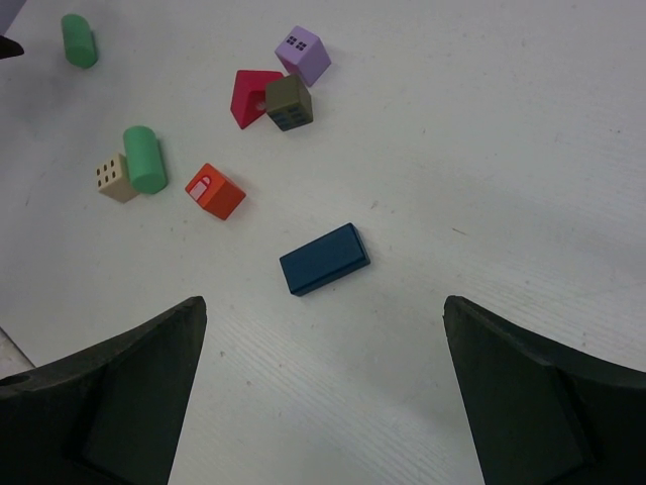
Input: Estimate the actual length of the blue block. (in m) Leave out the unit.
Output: 0.059
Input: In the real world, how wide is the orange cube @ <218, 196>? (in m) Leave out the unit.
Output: 0.039
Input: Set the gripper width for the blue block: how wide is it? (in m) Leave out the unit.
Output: 0.031
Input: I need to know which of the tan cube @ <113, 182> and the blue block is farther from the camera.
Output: tan cube
